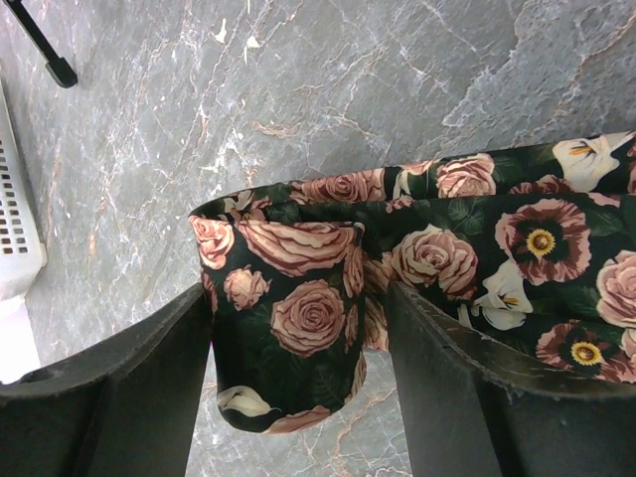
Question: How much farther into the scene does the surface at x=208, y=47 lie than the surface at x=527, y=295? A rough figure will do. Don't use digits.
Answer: Ten centimetres

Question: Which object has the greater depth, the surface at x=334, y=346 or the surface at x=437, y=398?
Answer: The surface at x=334, y=346

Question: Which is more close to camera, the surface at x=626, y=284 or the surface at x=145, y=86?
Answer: The surface at x=626, y=284

